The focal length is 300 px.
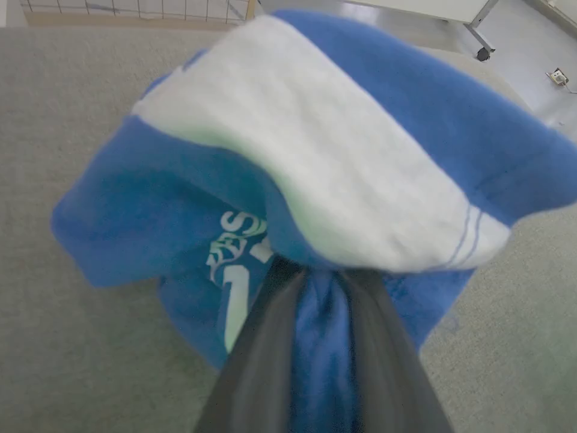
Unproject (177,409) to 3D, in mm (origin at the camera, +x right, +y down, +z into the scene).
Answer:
(-49, 86, 133)

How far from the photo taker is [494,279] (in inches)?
9.03

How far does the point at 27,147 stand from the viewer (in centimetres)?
16.1

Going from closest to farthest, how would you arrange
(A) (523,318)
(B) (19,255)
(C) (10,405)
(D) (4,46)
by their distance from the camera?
(C) (10,405) < (B) (19,255) < (D) (4,46) < (A) (523,318)

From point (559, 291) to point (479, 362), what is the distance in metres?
0.142

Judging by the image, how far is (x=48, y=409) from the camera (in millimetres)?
121

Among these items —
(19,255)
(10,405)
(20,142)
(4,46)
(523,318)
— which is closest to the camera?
(10,405)

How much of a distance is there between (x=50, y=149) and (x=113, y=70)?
0.075 m

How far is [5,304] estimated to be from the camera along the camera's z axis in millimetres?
130

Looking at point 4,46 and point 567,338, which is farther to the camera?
point 567,338

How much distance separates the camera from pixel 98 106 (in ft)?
0.609

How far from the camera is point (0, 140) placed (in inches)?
6.26

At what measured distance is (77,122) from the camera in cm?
17.6

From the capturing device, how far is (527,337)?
0.722ft

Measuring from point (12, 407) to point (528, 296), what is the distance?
33.8cm

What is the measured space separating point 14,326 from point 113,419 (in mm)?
58

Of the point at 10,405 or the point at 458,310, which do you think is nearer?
the point at 10,405

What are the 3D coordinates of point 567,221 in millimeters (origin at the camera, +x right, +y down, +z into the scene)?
(327, 7, 311)

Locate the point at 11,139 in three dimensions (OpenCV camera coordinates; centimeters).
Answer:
(-14.9, -4.1, 16.1)

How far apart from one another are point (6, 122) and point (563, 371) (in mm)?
431

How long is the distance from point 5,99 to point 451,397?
1.061 ft

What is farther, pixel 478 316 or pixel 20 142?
pixel 478 316

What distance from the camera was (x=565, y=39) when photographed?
1.999m
